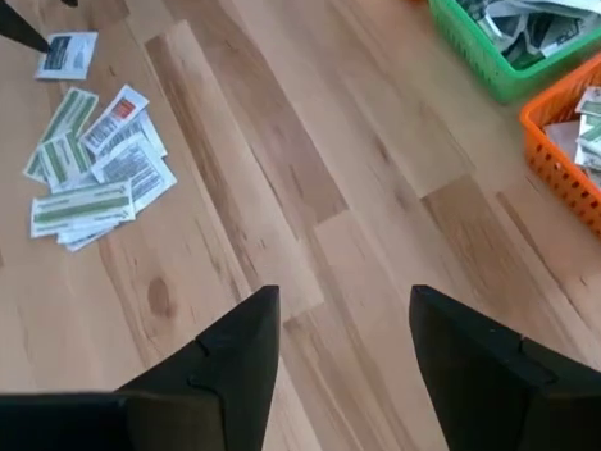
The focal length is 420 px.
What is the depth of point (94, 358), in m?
0.301
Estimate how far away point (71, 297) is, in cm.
31.7
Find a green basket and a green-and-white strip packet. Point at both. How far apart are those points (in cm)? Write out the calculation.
Green basket: at (510, 82), depth ≈ 24.4 cm
Green-and-white strip packet: at (94, 205), depth ≈ 32.8 cm
Offset across the image ≈ 29.9 cm
Depth offset = 32.8 - 24.4 = 8.4 cm
Total distance = sqrt(offset across the image^2 + depth offset^2) = sqrt(29.9^2 + 8.4^2) = 31.1 cm
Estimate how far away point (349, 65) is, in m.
0.321
